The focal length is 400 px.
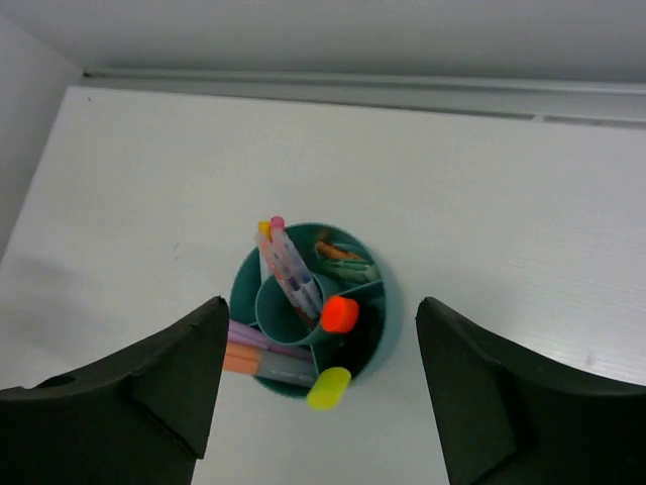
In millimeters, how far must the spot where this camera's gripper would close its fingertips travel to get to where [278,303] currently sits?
200

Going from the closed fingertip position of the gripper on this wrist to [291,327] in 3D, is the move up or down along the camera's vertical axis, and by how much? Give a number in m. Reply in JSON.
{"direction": "down", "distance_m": 0.047}

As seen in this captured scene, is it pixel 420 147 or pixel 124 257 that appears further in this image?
pixel 124 257

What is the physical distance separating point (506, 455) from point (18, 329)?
730 millimetres

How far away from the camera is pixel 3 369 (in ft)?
1.928

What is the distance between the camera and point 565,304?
34.9 cm

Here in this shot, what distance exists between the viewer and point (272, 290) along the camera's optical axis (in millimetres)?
335

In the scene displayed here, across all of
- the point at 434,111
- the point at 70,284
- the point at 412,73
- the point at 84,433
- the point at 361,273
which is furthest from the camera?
the point at 70,284

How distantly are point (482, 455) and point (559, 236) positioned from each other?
0.331 metres

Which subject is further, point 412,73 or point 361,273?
point 412,73

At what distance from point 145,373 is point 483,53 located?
460 mm

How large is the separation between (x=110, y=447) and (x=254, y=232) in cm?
42.1

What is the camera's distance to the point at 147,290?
0.522 m

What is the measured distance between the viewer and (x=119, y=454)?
0.230 ft

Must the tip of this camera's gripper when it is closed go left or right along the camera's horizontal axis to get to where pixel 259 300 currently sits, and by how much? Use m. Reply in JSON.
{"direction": "left", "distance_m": 0.055}

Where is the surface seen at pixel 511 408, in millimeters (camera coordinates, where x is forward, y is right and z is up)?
(75, 34, -31)

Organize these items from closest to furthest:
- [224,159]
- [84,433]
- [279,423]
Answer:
[84,433] < [279,423] < [224,159]

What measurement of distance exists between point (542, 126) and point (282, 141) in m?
0.291

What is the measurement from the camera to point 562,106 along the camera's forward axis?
1.313 ft

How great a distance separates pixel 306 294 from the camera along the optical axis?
30.8cm

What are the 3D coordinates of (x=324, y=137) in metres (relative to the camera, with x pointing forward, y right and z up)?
(0.475, -0.007, 0.131)

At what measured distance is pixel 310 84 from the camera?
1.719 feet

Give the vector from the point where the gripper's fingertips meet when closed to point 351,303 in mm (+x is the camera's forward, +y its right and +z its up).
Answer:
(141, 18, -19)

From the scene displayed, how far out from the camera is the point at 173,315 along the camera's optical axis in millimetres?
499

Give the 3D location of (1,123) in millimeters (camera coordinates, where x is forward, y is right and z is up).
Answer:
(680, -570, 214)

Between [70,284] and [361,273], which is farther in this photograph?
[70,284]
